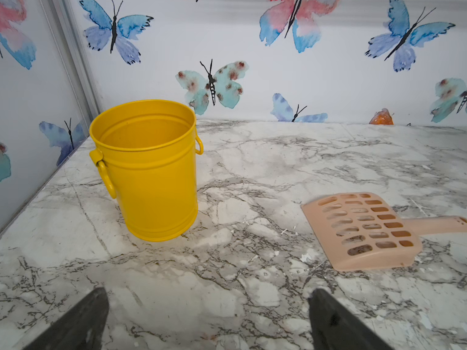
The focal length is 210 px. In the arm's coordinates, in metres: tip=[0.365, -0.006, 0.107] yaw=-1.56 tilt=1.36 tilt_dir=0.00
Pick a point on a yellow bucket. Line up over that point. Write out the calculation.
Yellow bucket: at (143, 135)
Spot straight below the gripper: below the picture
Offset right in the picture ≈ -0.072 m
Offset up in the picture ≈ 0.171 m
Picture right, in the arm's axes = (cos(yaw), sin(yaw)) = (cos(-1.56), sin(-1.56)) = (0.011, -1.000)
Picture up, in the arm's axes = (-sin(yaw), cos(yaw)) = (1.000, 0.011)
Move = offset right × picture right + offset up × picture up = -0.072 × (0.011, -1.000) + 0.171 × (1.000, 0.011) = (0.170, 0.074) m
Goal = tip + move = (0.365, -0.006) + (0.170, 0.074) = (0.535, 0.068) m
Length of the move = √(0.170² + 0.074²) = 0.185 m
Lined up to begin with (within 0.02 m)? 0.185 ≥ 0.02, so no
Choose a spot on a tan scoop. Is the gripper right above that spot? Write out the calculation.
Tan scoop: at (366, 237)
Spot straight below the gripper: below the picture
Offset right in the picture ≈ 0.167 m
Offset up in the picture ≈ 0.087 m
Picture right, in the arm's axes = (cos(yaw), sin(yaw)) = (cos(-1.56), sin(-1.56)) = (0.011, -1.000)
Picture up, in the arm's axes = (-sin(yaw), cos(yaw)) = (1.000, 0.011)
Move = offset right × picture right + offset up × picture up = 0.167 × (0.011, -1.000) + 0.087 × (1.000, 0.011) = (0.089, -0.166) m
Goal = tip + move = (0.365, -0.006) + (0.089, -0.166) = (0.454, -0.172) m
Length of the move = √(0.089² + (-0.166)²) = 0.188 m
Lined up (within 0.02 m)? 0.188 ≥ 0.02, so no
